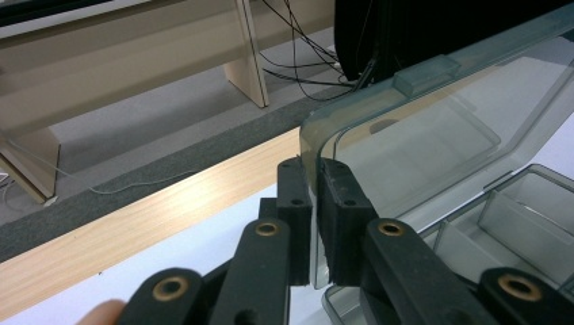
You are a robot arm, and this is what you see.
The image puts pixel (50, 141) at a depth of 1.66 meters.
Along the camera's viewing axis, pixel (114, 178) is 1.46 meters out.
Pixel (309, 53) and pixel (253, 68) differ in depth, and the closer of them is pixel (253, 68).
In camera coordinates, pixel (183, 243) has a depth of 0.27 meters.
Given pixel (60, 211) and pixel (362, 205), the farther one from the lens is pixel (60, 211).
